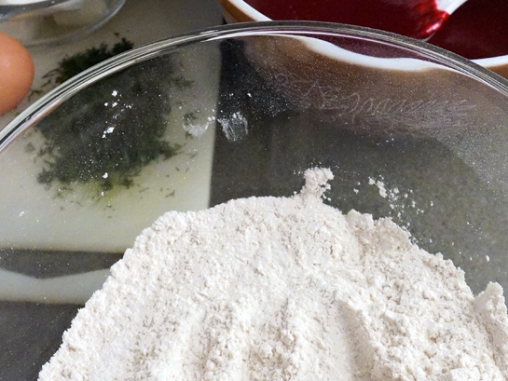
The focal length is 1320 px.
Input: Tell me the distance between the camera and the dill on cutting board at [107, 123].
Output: Approx. 62.0 centimeters.
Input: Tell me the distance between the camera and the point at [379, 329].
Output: Approx. 56.7 centimeters.
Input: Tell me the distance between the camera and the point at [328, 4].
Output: Approx. 67.9 centimeters.
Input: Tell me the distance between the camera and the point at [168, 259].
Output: Approx. 60.5 centimeters.
